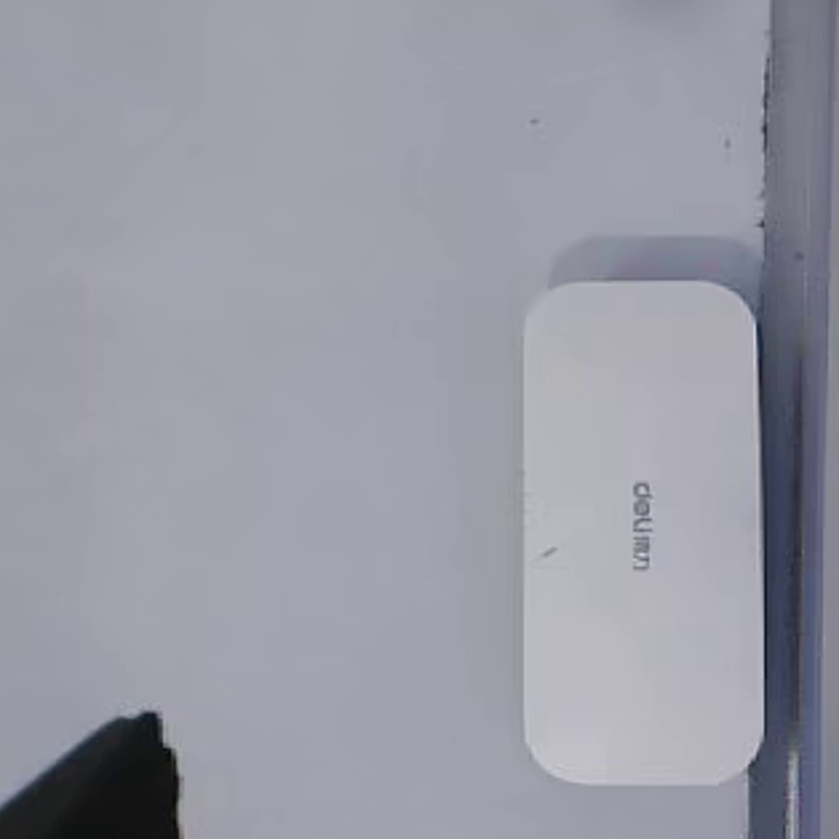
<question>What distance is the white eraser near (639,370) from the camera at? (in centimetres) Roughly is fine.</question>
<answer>37 cm</answer>
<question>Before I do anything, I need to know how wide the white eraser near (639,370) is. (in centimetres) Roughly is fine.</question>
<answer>6 cm</answer>
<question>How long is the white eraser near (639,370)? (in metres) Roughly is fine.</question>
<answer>0.14 m</answer>
